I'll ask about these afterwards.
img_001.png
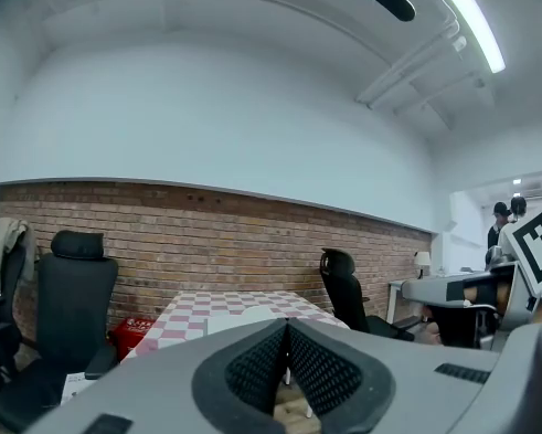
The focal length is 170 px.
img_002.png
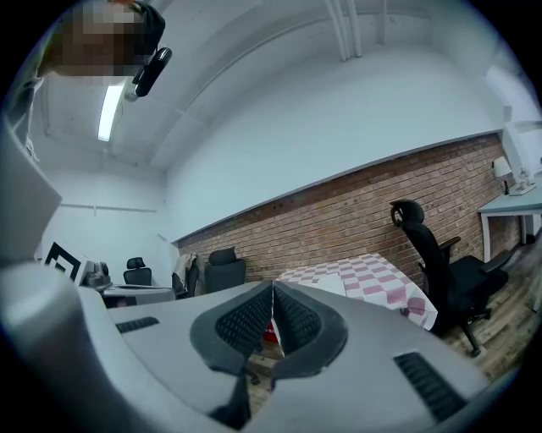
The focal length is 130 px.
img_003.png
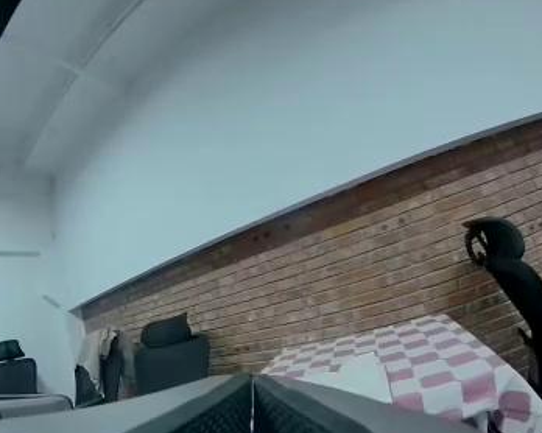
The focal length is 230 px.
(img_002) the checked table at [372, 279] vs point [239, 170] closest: The checked table at [372, 279]
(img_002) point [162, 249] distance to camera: 2.035 m
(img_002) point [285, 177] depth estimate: 1.092 m
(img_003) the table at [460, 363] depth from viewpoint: 0.444 m
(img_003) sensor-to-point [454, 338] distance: 0.589 m
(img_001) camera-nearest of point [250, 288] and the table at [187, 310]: The table at [187, 310]
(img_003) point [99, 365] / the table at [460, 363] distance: 1.934 m
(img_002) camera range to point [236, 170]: 1.358 m
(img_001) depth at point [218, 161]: 1.044 m
